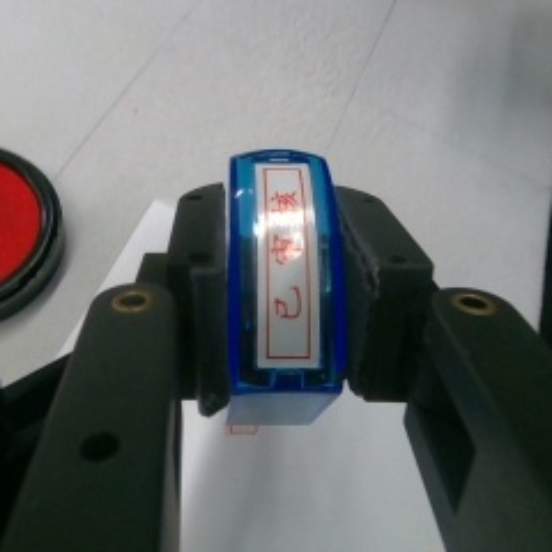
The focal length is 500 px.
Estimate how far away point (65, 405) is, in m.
0.059
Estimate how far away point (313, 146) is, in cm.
22.4
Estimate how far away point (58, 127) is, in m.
0.204
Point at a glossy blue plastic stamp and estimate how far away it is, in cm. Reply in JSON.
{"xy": [286, 336], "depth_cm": 8.8}
